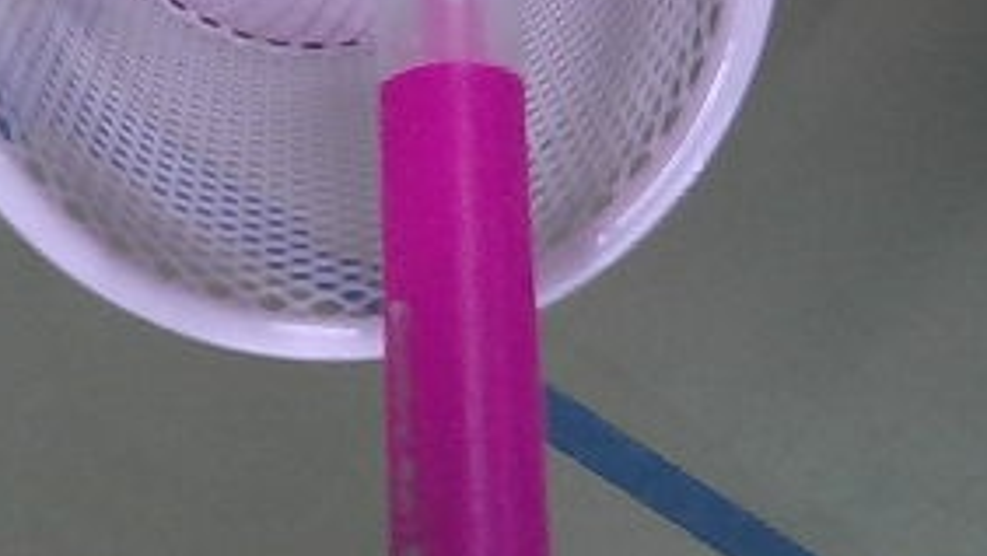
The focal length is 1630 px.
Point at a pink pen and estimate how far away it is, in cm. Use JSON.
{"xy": [470, 550], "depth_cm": 15.2}
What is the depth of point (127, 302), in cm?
17.7
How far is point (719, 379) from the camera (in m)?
0.299
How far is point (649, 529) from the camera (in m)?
0.309
